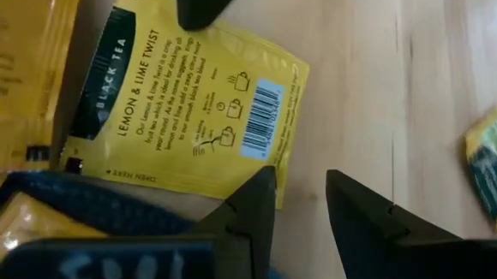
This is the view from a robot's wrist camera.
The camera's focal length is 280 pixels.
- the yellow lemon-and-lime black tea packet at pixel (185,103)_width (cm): 7.3
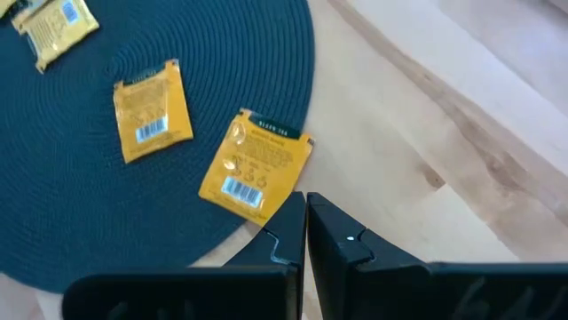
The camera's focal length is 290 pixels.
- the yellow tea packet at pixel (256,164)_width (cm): 6.6
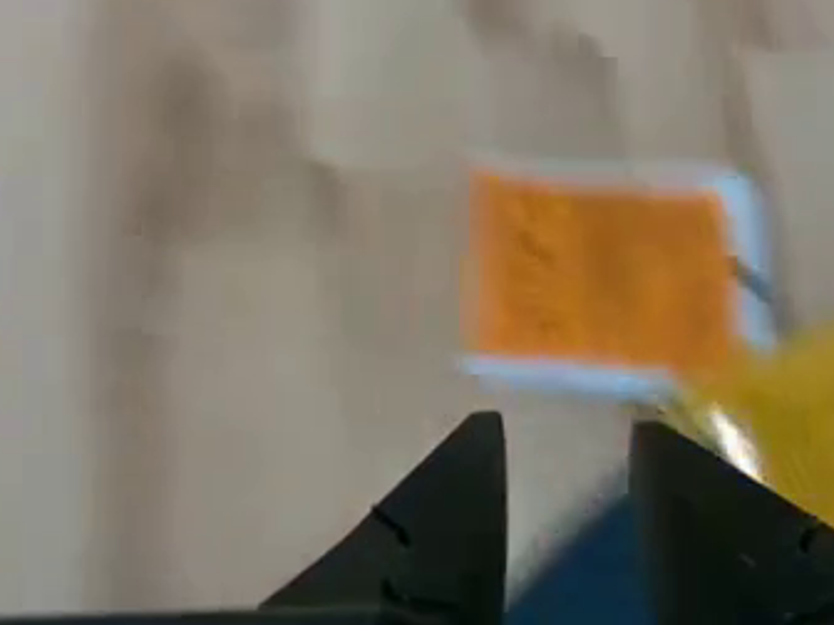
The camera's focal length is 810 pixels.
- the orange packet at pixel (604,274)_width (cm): 8.6
